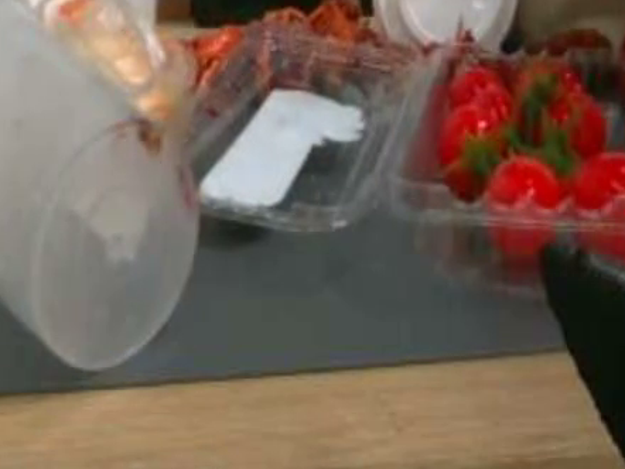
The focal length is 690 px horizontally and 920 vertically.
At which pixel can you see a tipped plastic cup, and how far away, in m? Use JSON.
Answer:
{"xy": [9, 178], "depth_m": 0.173}

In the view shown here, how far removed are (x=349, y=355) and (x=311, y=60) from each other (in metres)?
0.221

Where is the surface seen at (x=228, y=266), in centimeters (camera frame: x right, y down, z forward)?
(-3.1, 0.9, 24.8)

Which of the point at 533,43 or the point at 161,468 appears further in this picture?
the point at 533,43

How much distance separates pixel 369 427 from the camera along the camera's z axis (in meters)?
0.182

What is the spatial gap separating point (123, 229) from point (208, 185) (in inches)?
3.48

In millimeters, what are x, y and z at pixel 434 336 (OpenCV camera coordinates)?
(35, 23, 214)

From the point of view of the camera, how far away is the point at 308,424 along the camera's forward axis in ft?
0.595

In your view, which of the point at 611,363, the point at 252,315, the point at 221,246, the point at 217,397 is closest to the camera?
the point at 611,363

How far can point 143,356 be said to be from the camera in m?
0.200

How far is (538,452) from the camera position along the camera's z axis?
17.7 cm

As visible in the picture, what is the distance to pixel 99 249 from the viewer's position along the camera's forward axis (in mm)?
180

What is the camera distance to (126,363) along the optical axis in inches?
7.75

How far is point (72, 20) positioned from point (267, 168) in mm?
106

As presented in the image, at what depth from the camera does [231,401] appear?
18.7 centimetres

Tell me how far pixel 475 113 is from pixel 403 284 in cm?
8.6

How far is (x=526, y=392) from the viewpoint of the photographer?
196mm

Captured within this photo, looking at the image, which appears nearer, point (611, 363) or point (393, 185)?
point (611, 363)
